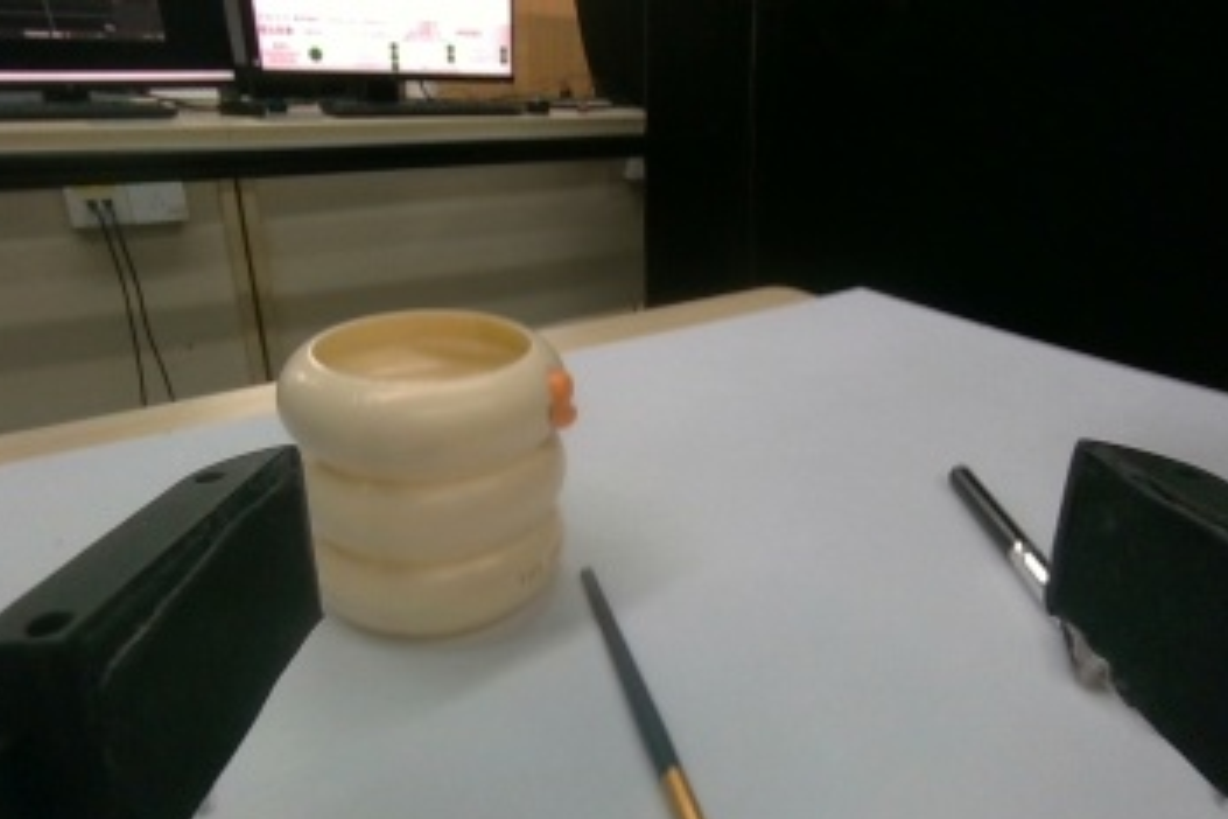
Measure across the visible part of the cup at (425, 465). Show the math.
Actual size ≈ 12.9 cm
Edges: (425, 309), (425, 635)
Size in the image = 635 - 309 = 326 px
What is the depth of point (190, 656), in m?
0.07
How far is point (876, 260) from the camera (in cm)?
133.9
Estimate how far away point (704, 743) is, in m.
0.24
